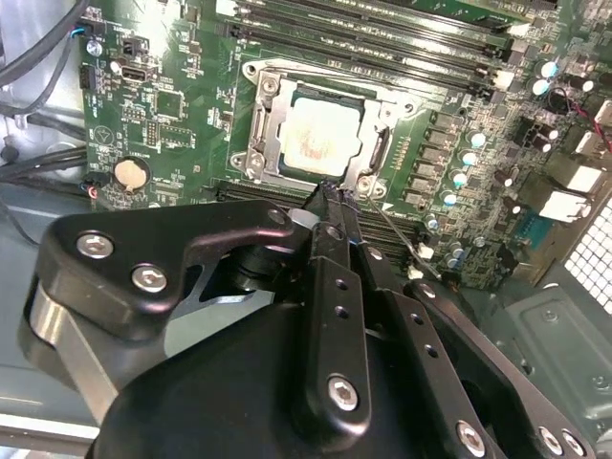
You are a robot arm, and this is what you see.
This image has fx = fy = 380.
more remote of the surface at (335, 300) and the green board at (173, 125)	the green board at (173, 125)
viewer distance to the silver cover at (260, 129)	22.5 centimeters
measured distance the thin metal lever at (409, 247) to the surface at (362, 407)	21.0 centimeters
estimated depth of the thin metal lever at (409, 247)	26.1 centimeters
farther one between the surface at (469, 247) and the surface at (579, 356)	the surface at (469, 247)
